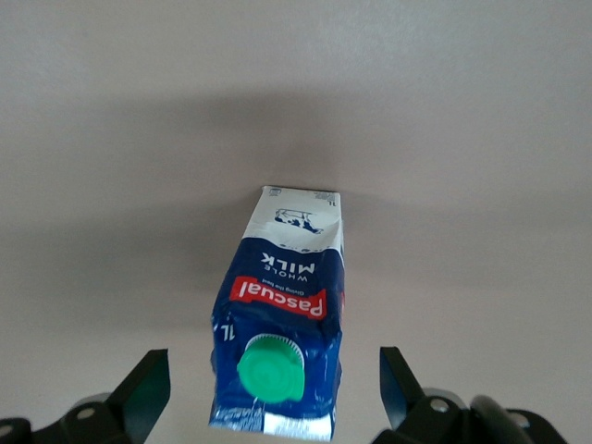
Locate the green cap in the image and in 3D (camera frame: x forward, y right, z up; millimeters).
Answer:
(270, 368), at (173, -13, -70)

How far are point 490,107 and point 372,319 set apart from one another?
246 millimetres

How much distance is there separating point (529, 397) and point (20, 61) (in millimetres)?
656

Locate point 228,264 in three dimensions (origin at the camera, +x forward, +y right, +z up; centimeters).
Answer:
(38.7, -7.6, -4.4)

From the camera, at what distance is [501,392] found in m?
0.44

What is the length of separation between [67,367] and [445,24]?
0.57 metres

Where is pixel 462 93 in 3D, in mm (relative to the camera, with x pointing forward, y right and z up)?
(309, 143, 113)

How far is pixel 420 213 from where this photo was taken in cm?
35.4

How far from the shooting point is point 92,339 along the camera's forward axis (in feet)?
1.44

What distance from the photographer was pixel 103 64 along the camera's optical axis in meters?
0.31

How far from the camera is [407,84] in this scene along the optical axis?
309 mm

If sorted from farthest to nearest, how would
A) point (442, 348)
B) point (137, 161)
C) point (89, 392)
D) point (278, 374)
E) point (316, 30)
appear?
point (89, 392)
point (442, 348)
point (137, 161)
point (316, 30)
point (278, 374)

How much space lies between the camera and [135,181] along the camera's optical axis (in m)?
0.36

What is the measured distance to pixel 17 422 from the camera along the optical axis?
0.10 m

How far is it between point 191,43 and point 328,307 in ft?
0.83

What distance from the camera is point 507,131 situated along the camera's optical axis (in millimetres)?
319

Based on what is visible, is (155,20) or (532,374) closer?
(155,20)

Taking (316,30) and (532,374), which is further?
(532,374)
